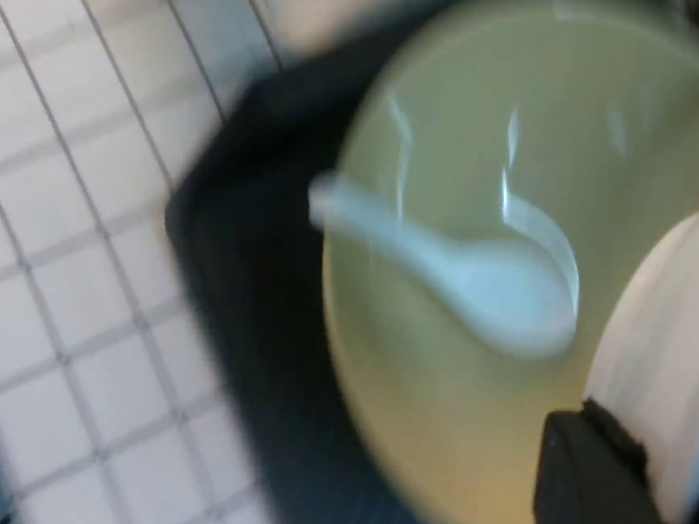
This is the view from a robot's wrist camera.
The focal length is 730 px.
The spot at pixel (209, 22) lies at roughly 0.39 m from the camera.
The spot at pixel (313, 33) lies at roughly 0.37 m from the camera.
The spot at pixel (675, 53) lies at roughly 0.31 m from the camera.
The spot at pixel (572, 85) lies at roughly 0.33 m from the camera.
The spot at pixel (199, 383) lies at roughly 0.36 m from the camera.
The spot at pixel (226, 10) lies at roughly 0.39 m from the camera.
